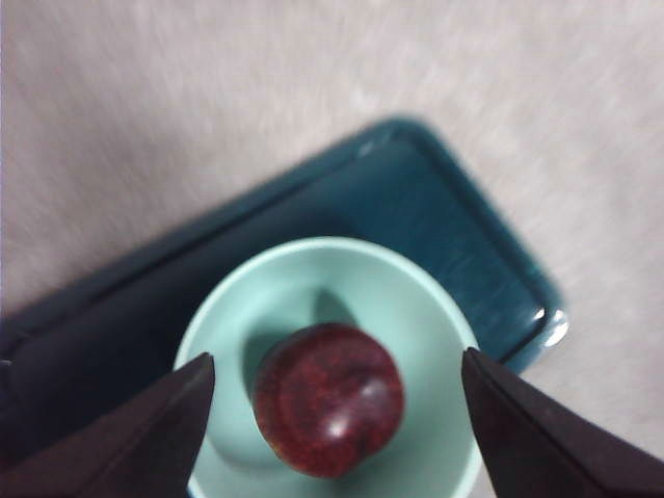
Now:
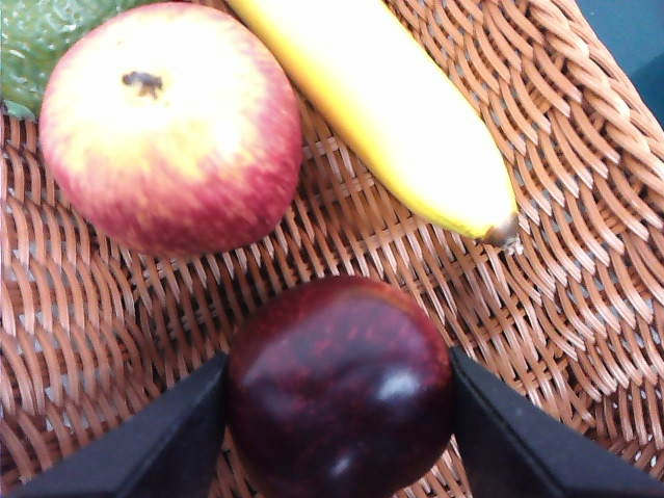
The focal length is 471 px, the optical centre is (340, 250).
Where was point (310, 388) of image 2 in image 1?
moved
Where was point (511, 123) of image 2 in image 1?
out of view
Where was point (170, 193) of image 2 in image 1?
out of view
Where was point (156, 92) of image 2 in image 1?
out of view
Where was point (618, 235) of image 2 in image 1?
out of view
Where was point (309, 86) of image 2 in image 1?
out of view
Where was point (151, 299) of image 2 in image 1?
out of view
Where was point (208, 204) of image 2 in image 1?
out of view
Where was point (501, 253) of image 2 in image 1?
out of view
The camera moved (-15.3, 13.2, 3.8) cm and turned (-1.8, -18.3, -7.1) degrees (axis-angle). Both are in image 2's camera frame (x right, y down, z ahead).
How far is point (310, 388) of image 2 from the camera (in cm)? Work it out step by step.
Match in image 1: it moved, so can't triangulate
Estimated depth ≈ 9.6 cm
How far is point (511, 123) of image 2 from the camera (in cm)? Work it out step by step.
Match in image 1: out of view, so can't triangulate
Estimated depth ≈ 15.6 cm
